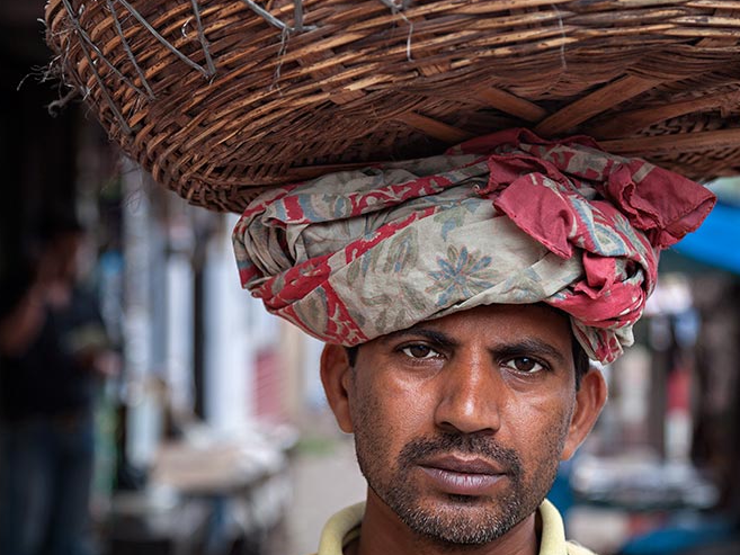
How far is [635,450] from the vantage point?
15.2 m

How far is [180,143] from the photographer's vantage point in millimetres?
1433

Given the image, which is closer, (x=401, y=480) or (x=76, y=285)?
(x=401, y=480)

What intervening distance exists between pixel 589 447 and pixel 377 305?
1107 cm

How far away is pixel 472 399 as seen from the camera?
1498 millimetres

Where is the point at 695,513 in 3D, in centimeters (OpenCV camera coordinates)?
(250, 182, 844)

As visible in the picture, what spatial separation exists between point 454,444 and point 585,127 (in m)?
0.50

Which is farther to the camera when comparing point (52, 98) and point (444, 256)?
point (52, 98)

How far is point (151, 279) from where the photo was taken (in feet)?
33.9

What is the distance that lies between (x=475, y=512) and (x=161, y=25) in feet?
2.48

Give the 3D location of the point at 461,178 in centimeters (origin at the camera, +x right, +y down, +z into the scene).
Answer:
(13, -14, 154)

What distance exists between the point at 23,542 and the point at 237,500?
209 centimetres

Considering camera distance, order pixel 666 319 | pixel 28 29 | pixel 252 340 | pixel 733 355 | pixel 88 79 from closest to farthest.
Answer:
pixel 88 79 → pixel 28 29 → pixel 733 355 → pixel 666 319 → pixel 252 340

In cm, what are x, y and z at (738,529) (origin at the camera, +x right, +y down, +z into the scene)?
(255, 175, 759)

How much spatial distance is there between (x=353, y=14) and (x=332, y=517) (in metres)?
0.96

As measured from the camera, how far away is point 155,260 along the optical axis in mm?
10426

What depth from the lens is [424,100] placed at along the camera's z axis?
4.50ft

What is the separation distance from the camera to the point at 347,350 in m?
1.71

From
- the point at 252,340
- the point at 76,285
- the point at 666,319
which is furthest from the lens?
the point at 252,340

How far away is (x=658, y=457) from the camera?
12.5 meters

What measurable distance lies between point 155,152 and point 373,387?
44cm

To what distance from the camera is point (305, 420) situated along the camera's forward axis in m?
19.3
